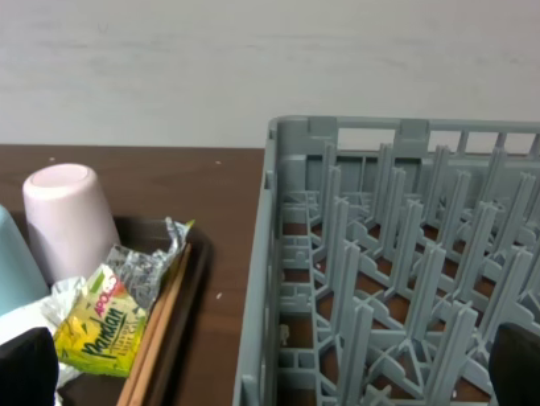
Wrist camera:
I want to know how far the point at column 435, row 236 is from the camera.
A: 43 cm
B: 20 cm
A
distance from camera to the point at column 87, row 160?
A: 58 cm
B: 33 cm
A
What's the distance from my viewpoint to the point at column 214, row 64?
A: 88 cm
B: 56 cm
B
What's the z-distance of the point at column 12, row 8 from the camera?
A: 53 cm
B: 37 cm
A
